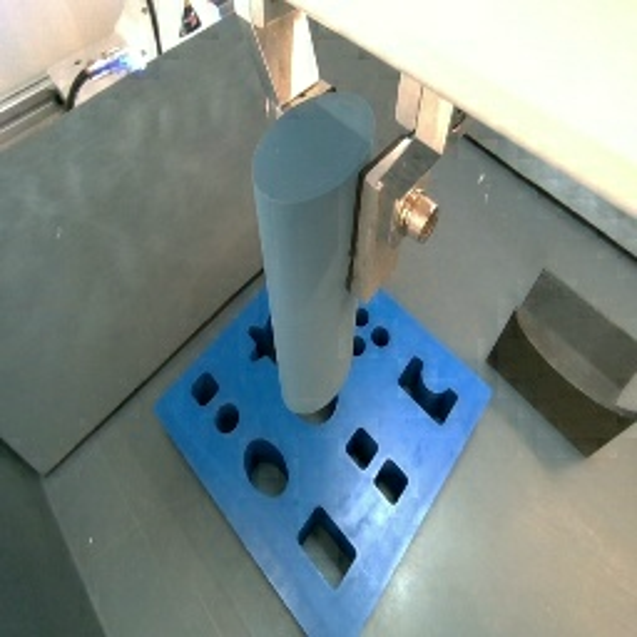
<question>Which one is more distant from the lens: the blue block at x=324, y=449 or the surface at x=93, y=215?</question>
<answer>The surface at x=93, y=215</answer>
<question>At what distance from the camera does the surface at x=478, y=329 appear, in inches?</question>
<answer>Approx. 17.9 inches</answer>
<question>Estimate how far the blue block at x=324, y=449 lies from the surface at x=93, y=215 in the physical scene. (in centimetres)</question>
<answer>Approx. 33.2 centimetres</answer>
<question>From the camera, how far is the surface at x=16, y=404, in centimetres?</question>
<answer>Approx. 36.6 centimetres</answer>
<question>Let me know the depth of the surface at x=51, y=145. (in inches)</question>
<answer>Approx. 19.3 inches</answer>
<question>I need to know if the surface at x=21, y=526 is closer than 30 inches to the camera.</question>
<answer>Yep</answer>
